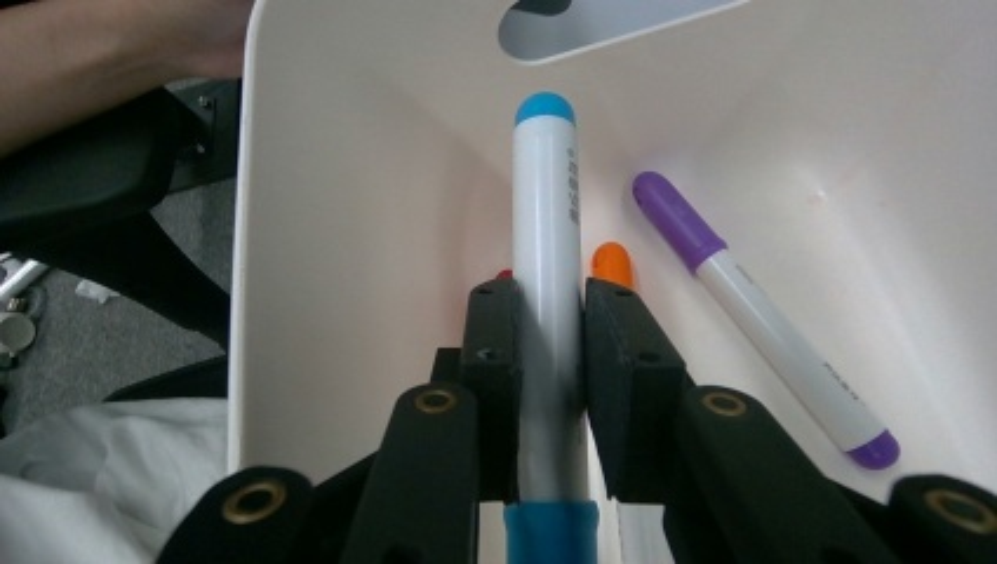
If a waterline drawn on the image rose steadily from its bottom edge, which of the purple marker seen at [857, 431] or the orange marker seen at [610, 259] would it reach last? The orange marker
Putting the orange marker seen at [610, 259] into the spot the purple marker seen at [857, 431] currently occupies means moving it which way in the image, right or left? Right
